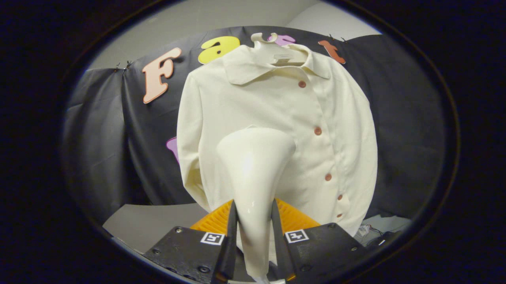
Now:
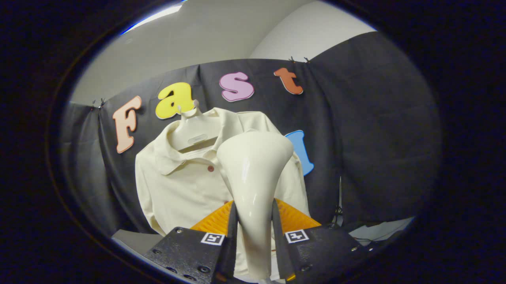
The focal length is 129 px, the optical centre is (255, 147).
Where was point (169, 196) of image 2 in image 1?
[238, 114]
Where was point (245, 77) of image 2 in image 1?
[292, 40]
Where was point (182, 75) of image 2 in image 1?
[227, 32]
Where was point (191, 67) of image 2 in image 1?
[234, 27]
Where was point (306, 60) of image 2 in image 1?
[343, 39]
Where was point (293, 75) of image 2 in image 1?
[335, 48]
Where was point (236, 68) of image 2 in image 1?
[281, 32]
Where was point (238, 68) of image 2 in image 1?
[283, 33]
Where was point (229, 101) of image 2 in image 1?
hidden
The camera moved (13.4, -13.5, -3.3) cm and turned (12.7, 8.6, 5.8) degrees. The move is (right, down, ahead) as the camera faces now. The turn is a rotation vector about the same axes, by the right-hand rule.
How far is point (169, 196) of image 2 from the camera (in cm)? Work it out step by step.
In image 1: (238, 114)
Lens distortion: too large to triangulate
Estimated depth ≈ 22.1 cm
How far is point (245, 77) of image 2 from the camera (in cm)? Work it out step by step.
In image 1: (292, 40)
Lens distortion: too large to triangulate
Estimated depth ≈ 69.4 cm
